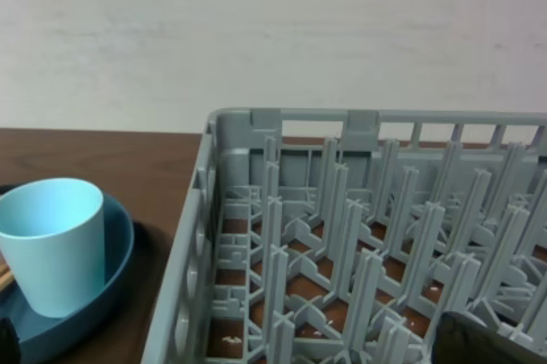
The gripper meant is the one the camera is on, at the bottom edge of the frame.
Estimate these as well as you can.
The light blue cup near (x=45, y=215) is positioned to the gripper's left.
The approach-axis offset between the TCP and the light blue cup near (x=45, y=215) is 8.2 in.
